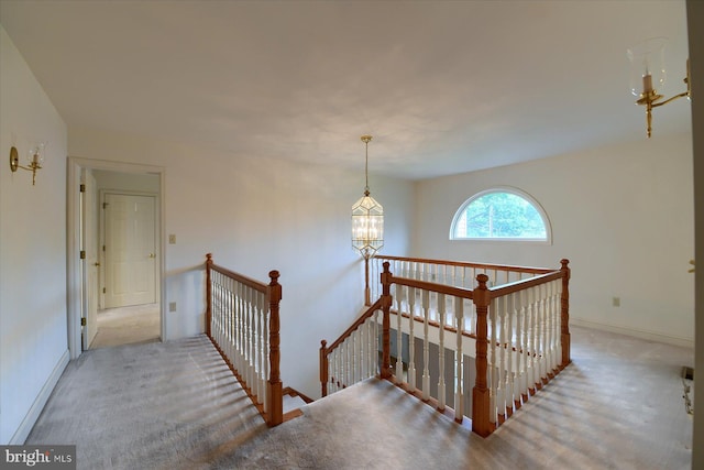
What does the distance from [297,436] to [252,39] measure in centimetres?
235

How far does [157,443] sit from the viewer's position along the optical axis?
174 cm

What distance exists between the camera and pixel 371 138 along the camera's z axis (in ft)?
10.9

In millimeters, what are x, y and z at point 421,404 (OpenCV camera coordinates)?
(498, 1208, 2084)

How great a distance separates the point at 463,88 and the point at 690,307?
3617mm

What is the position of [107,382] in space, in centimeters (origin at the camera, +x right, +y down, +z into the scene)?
(-205, 123, 244)

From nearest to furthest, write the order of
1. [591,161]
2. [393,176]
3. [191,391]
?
[191,391]
[591,161]
[393,176]

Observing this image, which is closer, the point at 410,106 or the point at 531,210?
the point at 410,106

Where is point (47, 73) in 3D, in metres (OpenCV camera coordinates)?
(-2.09, -1.11, 2.00)

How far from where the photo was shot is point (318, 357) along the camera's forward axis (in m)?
4.70

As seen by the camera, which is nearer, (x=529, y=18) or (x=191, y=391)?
(x=529, y=18)

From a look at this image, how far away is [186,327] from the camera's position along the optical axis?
11.6ft

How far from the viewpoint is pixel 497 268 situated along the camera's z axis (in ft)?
11.2

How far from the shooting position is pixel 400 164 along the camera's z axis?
4625 millimetres

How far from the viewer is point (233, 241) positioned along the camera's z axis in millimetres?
3928

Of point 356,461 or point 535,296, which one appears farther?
point 535,296

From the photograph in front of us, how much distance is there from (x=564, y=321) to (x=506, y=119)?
2006 millimetres

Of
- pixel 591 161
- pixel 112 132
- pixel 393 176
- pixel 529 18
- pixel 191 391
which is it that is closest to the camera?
pixel 529 18

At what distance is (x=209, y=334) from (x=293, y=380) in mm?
1607

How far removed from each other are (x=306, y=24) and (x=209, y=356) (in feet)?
9.87

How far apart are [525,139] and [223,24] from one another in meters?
3.27

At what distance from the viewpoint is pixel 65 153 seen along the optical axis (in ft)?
9.59

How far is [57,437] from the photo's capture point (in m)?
1.78
